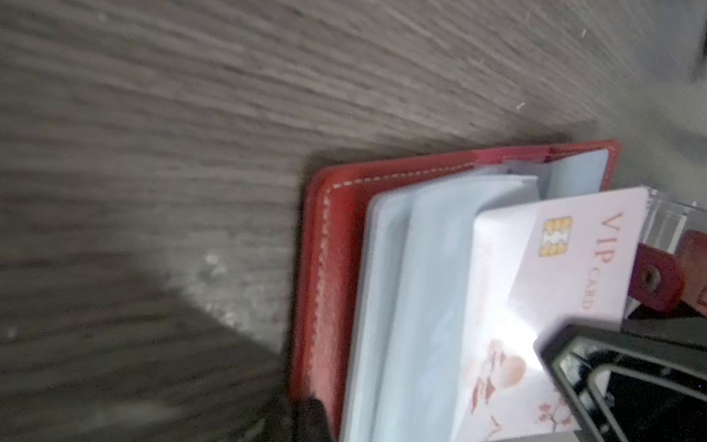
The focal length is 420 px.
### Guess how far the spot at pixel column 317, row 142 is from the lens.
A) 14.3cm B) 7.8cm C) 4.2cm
B)

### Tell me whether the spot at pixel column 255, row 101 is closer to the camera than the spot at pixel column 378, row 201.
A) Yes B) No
A)

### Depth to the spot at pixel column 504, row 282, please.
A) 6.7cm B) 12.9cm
B)

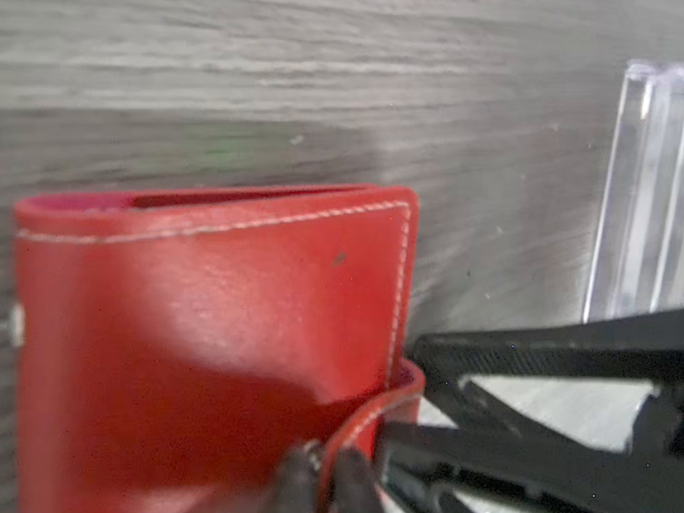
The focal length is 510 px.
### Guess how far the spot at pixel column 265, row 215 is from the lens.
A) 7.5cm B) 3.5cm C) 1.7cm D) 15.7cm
A)

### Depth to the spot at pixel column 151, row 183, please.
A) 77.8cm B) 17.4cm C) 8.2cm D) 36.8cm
C)

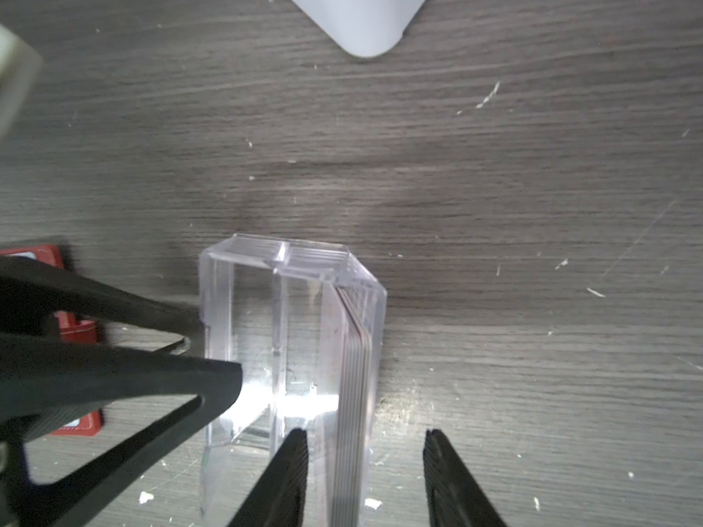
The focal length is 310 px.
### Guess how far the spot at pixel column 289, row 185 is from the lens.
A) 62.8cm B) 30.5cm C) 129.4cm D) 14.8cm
D)

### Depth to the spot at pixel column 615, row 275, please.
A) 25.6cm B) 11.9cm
B)

